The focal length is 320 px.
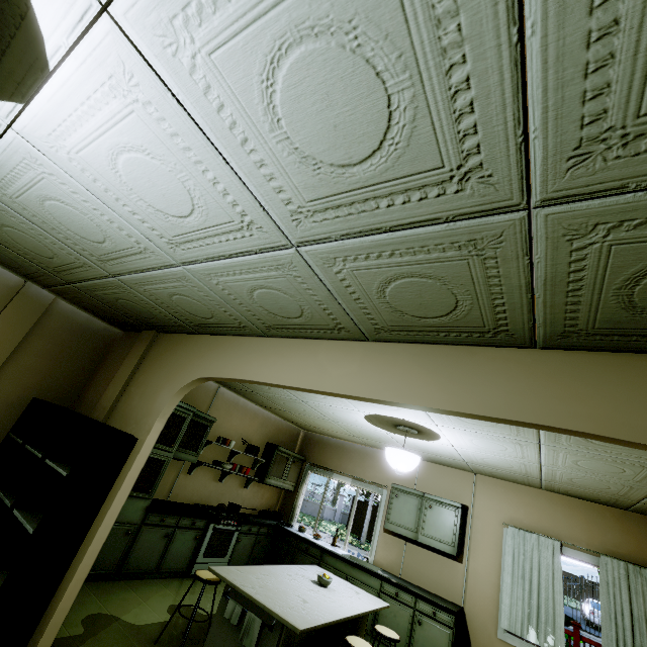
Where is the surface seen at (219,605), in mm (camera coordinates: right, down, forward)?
(-964, 2619, 3010)

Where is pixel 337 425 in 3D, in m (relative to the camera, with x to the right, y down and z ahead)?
(0.24, 1.82, 5.79)

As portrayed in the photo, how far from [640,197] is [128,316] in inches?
166

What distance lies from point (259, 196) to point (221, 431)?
5509 mm

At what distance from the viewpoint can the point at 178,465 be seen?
530 cm

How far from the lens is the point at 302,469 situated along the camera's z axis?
7.46 meters

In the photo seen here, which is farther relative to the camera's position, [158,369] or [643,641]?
[643,641]

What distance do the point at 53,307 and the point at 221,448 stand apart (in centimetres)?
354

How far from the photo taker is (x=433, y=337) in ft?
6.55

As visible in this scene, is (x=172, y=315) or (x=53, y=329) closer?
(x=172, y=315)

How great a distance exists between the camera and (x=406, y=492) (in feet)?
19.2

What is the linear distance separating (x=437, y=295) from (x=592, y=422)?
91cm

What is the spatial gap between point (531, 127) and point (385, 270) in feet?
2.61

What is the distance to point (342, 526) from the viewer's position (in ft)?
90.1

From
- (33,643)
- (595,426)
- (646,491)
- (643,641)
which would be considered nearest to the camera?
(595,426)

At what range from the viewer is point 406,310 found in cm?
183

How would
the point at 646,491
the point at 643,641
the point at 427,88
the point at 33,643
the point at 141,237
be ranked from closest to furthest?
the point at 427,88
the point at 141,237
the point at 33,643
the point at 646,491
the point at 643,641

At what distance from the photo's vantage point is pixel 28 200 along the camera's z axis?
205 cm

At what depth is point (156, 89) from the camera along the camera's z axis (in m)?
1.10

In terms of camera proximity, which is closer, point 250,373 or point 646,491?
point 250,373

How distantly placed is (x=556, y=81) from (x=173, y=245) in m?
1.91

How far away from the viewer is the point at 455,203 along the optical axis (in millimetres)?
1133

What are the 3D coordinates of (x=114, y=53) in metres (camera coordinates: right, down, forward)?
(-0.67, -0.86, 1.03)
